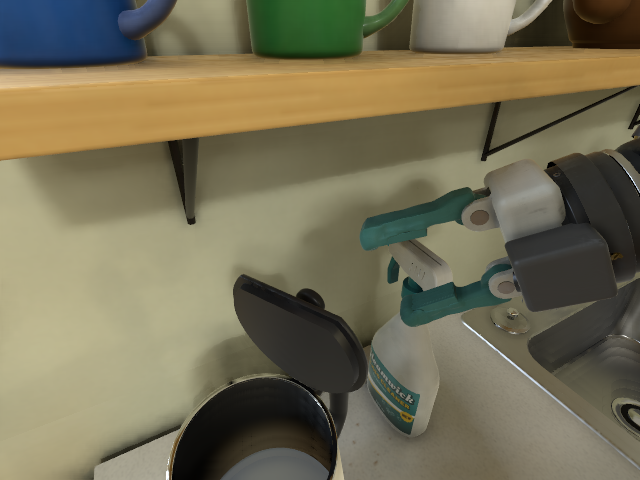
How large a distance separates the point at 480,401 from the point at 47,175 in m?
0.588

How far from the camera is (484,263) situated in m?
0.662

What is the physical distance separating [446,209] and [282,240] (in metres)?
0.252

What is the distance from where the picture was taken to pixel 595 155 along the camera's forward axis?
0.529 ft

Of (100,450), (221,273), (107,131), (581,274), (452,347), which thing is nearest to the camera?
(107,131)

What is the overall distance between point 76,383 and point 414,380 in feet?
1.259

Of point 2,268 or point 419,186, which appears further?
point 419,186

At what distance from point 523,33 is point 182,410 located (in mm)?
686

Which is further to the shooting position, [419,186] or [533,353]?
[533,353]

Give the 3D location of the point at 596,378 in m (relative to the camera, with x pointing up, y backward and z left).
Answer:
(-0.300, -0.714, -0.598)

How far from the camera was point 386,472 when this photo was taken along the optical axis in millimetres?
411

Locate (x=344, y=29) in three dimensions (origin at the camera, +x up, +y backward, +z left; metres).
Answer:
(0.126, -0.197, -0.015)

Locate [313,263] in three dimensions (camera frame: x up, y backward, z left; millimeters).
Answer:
(-32, -448, 9)

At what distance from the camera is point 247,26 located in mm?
285

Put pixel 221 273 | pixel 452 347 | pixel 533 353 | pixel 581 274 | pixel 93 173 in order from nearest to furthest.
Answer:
pixel 581 274 < pixel 93 173 < pixel 221 273 < pixel 452 347 < pixel 533 353

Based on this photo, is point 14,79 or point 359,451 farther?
point 359,451

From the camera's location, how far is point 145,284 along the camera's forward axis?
35.1 cm

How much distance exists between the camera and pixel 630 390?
69.0cm

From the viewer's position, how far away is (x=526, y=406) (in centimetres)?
48.3

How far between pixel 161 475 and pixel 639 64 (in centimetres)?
61.7

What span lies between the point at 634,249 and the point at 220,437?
0.341 meters

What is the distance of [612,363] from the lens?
29.40 inches

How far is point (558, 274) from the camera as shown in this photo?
0.146 m
